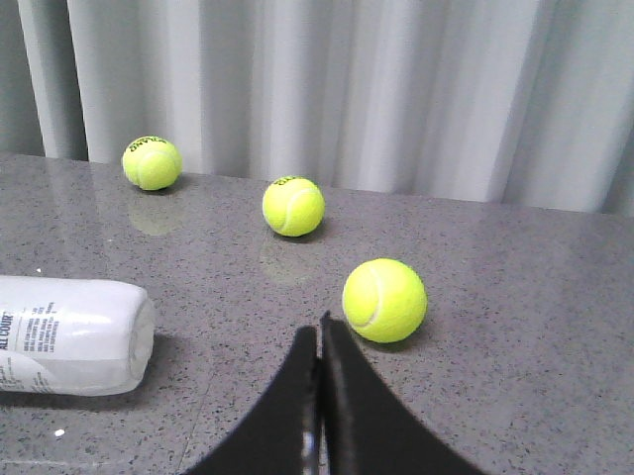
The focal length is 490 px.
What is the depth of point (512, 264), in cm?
53.3
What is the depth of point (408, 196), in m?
0.68
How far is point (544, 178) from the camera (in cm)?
68.0
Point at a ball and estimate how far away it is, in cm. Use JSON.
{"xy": [383, 297], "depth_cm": 36.8}
